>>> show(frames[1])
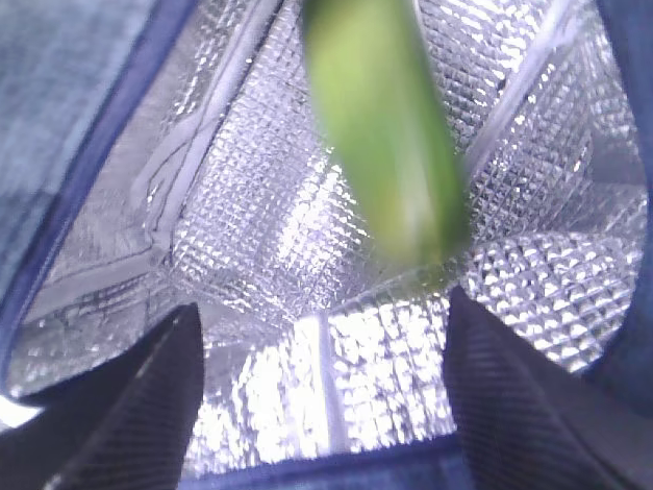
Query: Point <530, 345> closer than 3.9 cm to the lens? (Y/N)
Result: N
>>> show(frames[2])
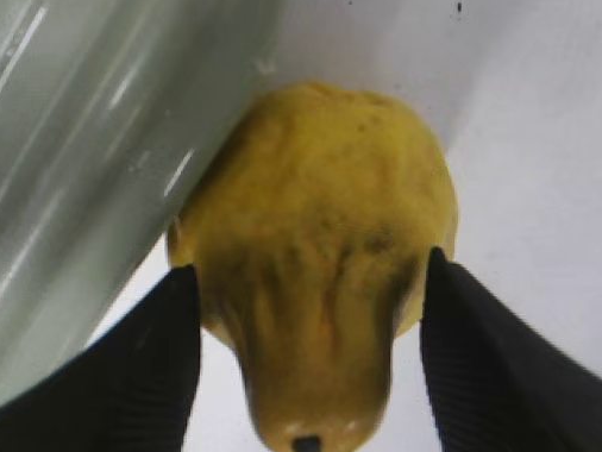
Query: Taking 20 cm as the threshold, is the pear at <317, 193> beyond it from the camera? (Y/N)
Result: N
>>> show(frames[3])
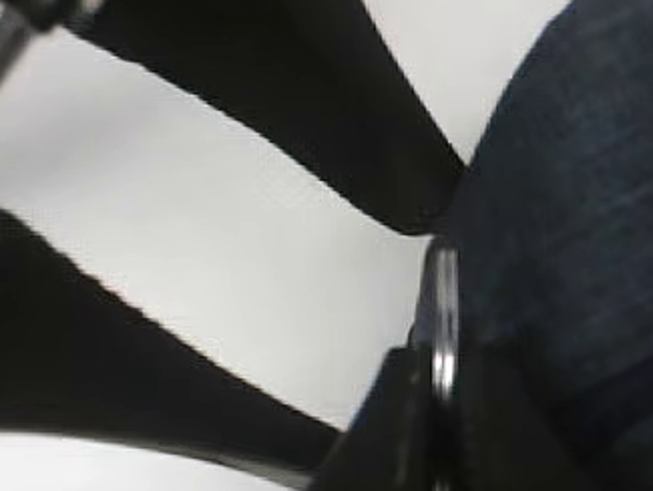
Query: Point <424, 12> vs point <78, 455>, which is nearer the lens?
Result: point <78, 455>
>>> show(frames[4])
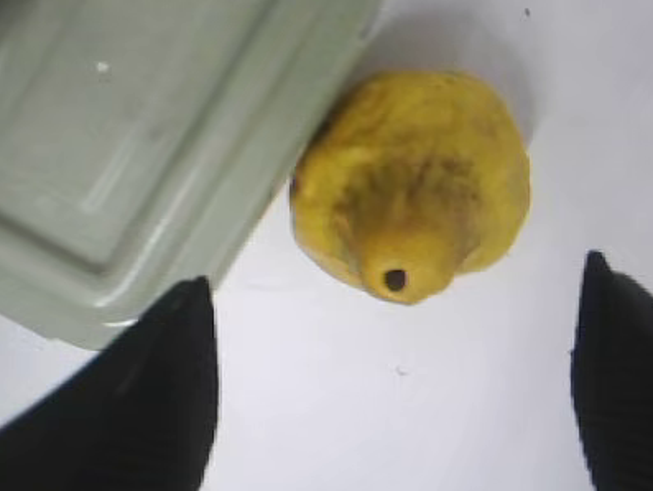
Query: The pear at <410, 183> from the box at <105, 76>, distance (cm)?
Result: 8.4
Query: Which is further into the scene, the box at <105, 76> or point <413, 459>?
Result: point <413, 459>
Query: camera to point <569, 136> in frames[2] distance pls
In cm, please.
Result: 18.0
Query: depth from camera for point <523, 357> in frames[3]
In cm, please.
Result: 11.3
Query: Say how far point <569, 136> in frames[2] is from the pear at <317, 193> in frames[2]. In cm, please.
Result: 10.4
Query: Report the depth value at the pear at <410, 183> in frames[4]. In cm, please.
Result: 20.6
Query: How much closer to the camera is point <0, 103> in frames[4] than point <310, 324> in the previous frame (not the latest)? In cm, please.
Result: 10.5
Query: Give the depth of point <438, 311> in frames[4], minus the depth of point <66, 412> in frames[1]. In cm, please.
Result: 21.5
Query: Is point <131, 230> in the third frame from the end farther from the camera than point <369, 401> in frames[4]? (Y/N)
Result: N
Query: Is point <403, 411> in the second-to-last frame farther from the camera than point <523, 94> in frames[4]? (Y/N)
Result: N
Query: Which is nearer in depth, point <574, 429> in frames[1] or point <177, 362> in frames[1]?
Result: point <574, 429> in frames[1]
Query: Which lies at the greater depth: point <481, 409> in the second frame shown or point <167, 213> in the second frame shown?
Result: point <167, 213> in the second frame shown
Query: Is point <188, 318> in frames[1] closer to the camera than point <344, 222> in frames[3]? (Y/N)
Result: Y
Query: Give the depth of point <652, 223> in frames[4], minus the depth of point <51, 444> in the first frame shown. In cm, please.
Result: 21.2
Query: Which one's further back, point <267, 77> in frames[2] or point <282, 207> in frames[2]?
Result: point <267, 77> in frames[2]
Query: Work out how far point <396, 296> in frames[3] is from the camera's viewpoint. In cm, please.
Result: 32.2
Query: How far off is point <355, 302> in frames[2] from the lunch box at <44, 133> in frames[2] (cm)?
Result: 6.4
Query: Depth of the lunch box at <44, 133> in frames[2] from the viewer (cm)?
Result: 10.5
